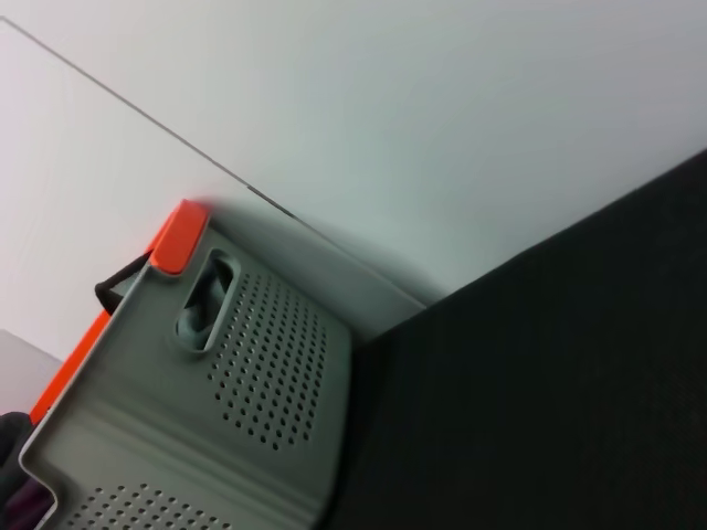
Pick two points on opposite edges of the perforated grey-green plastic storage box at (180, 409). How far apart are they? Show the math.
Actual size ~ 18.4 cm
Edges: (90, 350), (325, 504)
Apparent size = sqrt((325 - 90)**2 + (504 - 350)**2) = 281 px
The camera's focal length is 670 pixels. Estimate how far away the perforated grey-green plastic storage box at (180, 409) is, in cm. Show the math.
Distance from the camera = focal length * actual size / apparent size = 670 * 18.4 / 281 = 43.9 cm
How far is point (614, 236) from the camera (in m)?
0.407
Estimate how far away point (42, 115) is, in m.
0.537
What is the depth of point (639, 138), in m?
0.424
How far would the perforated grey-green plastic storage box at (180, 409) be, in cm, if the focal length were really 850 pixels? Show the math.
Distance from the camera = focal length * actual size / apparent size = 850 * 18.4 / 281 = 55.7 cm
